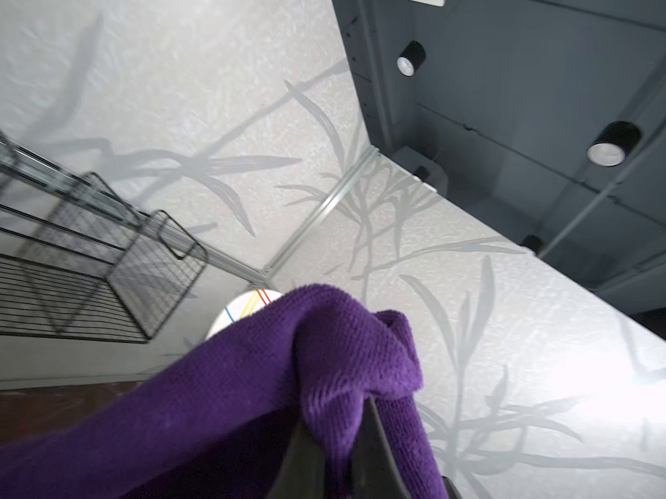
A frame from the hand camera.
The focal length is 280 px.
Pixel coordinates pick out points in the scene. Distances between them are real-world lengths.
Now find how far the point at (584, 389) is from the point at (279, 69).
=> 920 millimetres
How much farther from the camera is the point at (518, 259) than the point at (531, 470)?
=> 130 millimetres
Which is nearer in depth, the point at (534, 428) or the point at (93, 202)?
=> The point at (93, 202)
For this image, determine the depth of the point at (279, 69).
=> 572 millimetres
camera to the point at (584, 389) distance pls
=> 607 millimetres
